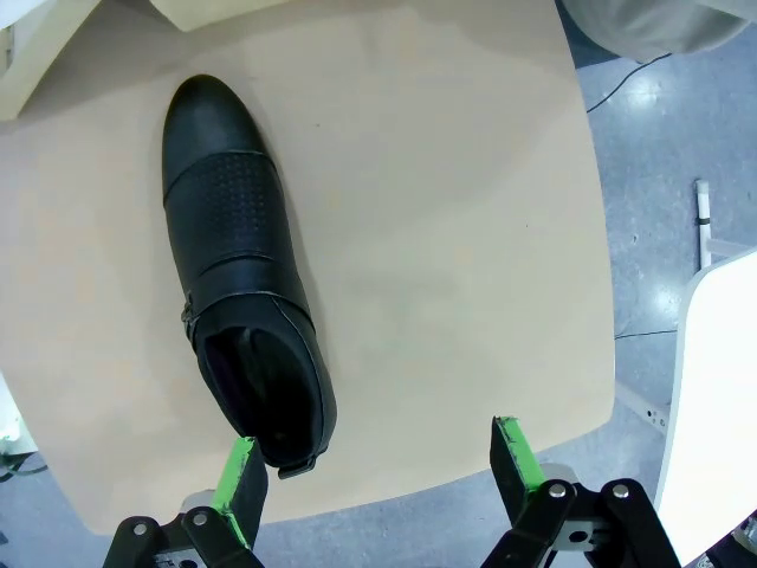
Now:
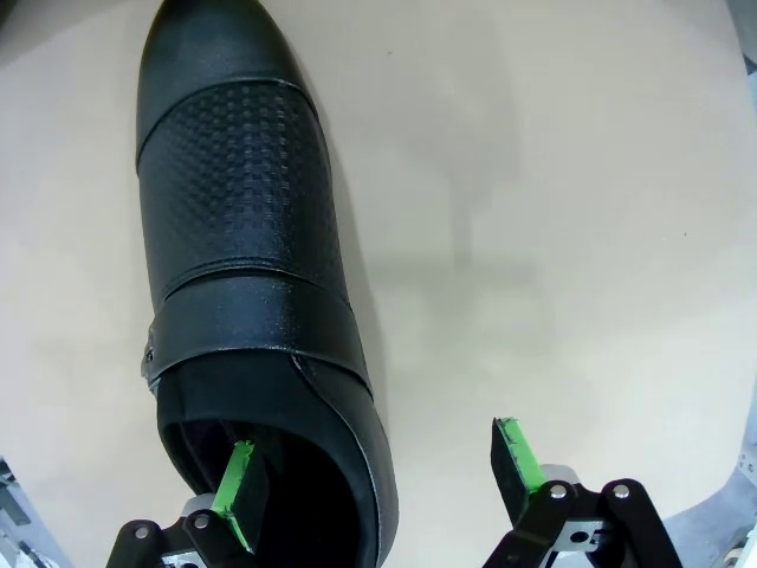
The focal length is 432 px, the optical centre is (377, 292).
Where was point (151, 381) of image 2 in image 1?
[192, 320]
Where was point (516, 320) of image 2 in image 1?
[408, 290]
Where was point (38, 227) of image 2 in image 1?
[77, 244]
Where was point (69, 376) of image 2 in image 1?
[98, 354]
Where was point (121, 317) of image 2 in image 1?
[144, 305]
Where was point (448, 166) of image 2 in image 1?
[357, 195]
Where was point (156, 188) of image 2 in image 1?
[184, 215]
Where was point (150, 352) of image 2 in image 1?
[189, 306]
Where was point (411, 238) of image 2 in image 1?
[336, 241]
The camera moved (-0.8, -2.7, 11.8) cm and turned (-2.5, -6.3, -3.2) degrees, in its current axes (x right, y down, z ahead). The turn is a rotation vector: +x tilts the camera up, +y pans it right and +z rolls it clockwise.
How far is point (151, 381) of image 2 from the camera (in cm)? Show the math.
Match in image 1: (192, 320)
Lens distortion: too large to triangulate
Estimated depth ~ 12.0 cm
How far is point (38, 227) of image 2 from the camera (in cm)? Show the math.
Match in image 1: (77, 244)
Lens distortion: too large to triangulate
Estimated depth ~ 19.8 cm
